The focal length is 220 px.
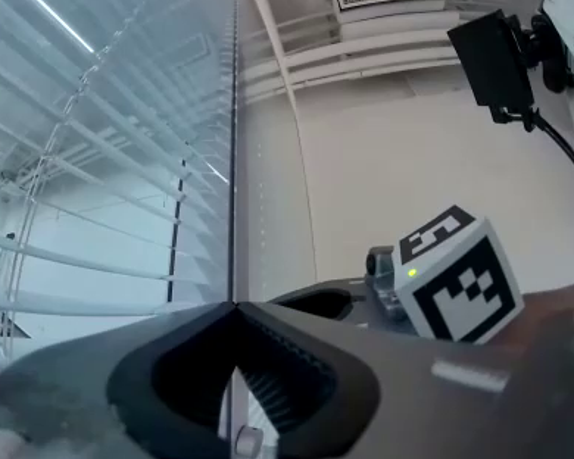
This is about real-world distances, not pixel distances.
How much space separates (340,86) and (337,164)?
0.836m

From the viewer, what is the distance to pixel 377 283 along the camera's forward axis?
0.175 m

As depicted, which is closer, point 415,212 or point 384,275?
point 384,275

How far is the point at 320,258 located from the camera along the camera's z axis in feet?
4.654

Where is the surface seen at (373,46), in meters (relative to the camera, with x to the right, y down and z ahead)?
(0.701, -1.254, 1.285)

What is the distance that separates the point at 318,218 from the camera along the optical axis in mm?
1483

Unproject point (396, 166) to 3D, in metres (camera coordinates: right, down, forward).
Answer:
(0.793, -0.414, 1.539)

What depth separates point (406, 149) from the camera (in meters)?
1.565

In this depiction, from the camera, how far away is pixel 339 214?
1.482 meters

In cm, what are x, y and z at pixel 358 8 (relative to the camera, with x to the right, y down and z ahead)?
(59.5, -143.8, 108.8)

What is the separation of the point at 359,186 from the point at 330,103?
2.585 feet

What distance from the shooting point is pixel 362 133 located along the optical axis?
64.01 inches

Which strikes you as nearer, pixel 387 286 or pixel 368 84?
pixel 387 286

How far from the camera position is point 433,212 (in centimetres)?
144.7

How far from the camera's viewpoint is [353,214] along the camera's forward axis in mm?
1479

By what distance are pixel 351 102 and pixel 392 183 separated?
2.568 ft

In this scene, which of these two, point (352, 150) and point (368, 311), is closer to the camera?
point (368, 311)

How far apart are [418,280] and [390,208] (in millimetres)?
1509

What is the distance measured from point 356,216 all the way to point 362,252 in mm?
226

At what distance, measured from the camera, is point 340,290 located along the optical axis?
0.205 meters

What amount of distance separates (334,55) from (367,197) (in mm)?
1013
